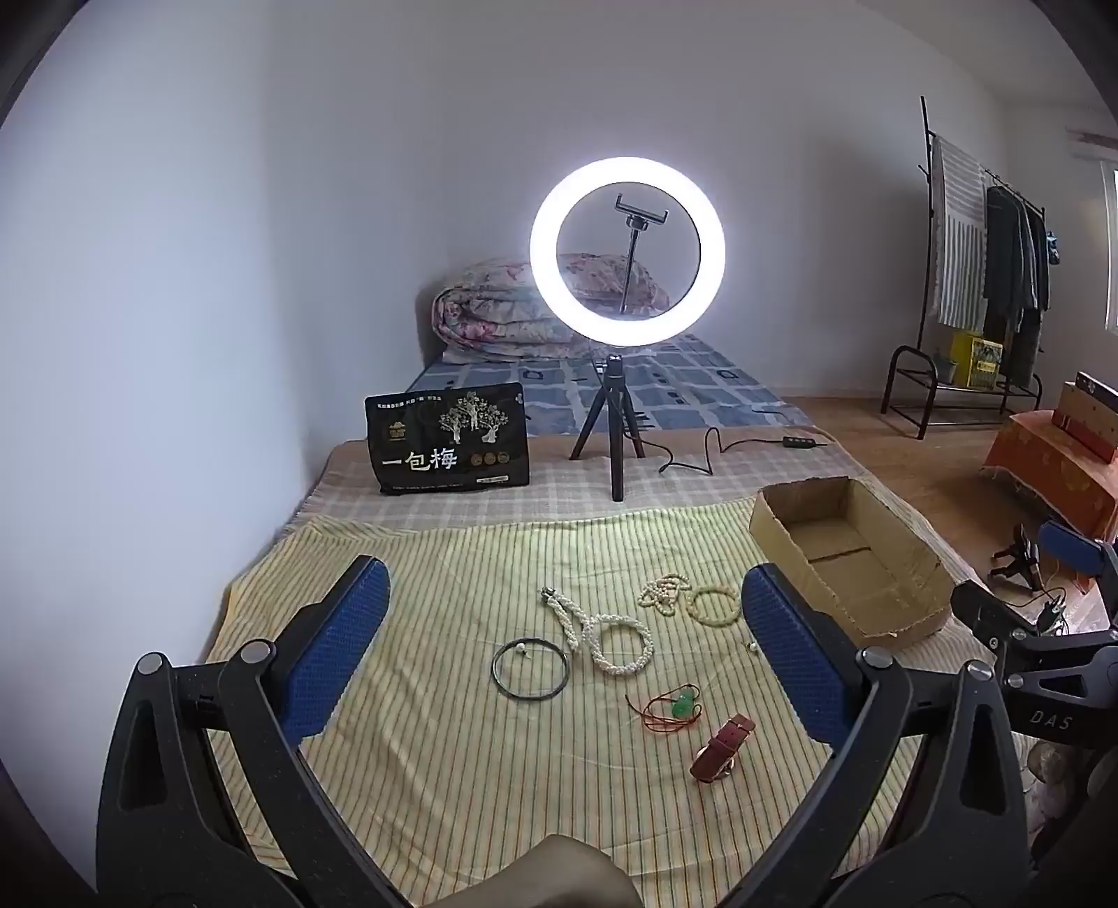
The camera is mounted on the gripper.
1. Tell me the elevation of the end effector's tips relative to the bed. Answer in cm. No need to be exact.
I'd estimate 24 centimeters.
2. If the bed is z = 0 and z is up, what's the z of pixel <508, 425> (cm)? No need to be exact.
Its height is 9 centimeters.
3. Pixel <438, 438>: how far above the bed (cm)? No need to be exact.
It's 8 centimeters up.
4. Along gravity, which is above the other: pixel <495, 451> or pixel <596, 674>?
Pixel <495, 451> is higher.
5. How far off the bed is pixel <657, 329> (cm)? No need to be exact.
Its height is 23 centimeters.
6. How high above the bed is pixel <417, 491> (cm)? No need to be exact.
Its height is 0 centimeters.
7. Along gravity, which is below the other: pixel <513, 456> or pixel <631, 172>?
Pixel <513, 456> is lower.
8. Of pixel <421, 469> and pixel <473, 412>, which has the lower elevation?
It's pixel <421, 469>.
